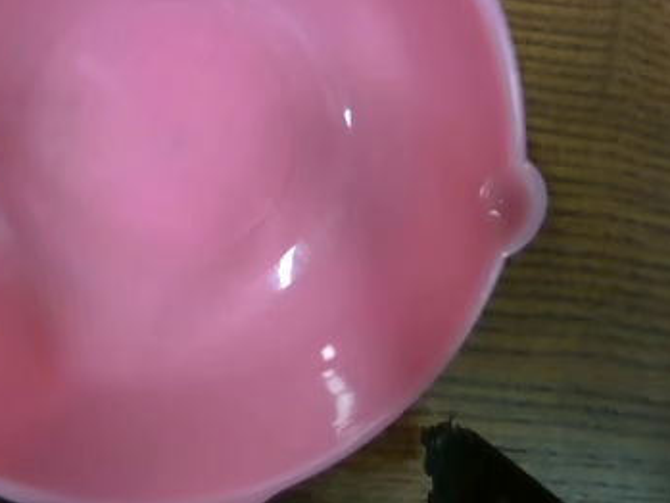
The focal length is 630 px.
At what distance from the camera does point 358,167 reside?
0.316ft

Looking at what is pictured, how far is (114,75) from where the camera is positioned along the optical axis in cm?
8.8

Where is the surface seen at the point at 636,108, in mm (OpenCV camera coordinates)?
(50, -24, 107)

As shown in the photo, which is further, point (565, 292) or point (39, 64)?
point (565, 292)

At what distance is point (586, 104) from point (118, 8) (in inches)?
2.98

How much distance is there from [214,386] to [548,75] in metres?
0.07

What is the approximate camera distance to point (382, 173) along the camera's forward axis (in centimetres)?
9.7

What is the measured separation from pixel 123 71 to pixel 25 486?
0.188 ft

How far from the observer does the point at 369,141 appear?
0.315 feet

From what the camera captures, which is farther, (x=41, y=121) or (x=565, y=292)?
(x=565, y=292)

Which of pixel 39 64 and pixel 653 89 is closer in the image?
pixel 39 64

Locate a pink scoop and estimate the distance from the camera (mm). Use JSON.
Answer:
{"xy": [108, 179], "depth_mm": 91}

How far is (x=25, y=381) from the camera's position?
0.09 m

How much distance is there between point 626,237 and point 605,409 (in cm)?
3.0

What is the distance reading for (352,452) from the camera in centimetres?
10.4

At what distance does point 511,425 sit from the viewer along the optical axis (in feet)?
0.36

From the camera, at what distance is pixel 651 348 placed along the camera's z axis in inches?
4.40

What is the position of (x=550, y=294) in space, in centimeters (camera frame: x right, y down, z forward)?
(3.6, 0.7, 10.8)
